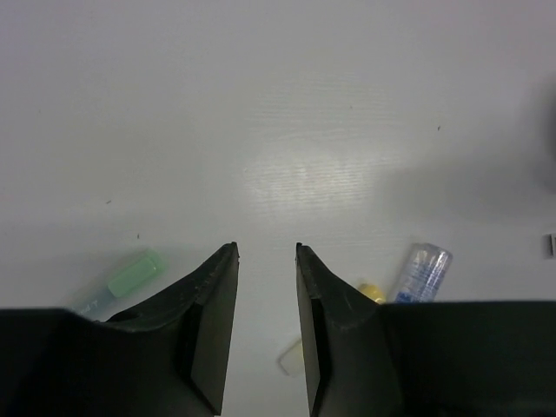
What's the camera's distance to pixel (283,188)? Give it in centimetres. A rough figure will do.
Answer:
33 centimetres.
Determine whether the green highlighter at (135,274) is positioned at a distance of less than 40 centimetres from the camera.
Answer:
Yes
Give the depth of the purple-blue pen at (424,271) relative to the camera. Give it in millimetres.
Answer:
353 millimetres, roughly.
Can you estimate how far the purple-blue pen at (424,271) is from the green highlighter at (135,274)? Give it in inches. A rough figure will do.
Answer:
It comes to 11 inches.
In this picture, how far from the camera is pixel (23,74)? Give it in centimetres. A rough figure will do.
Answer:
The camera is 29 centimetres from pixel (23,74).
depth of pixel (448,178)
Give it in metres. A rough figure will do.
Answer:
I'd say 0.36 metres.
